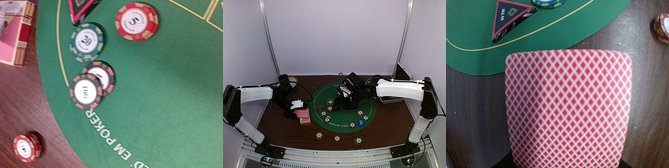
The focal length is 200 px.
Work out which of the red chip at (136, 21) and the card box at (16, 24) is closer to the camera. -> the red chip
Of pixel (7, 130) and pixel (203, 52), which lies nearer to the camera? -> pixel (203, 52)
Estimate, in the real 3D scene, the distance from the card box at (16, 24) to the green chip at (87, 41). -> 4.2 in
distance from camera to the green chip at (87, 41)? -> 8.6 in
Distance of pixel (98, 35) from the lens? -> 8.4 in
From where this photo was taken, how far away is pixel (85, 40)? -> 8.6 in
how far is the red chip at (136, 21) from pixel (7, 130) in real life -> 9.7 in
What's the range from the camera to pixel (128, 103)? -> 8.3 in
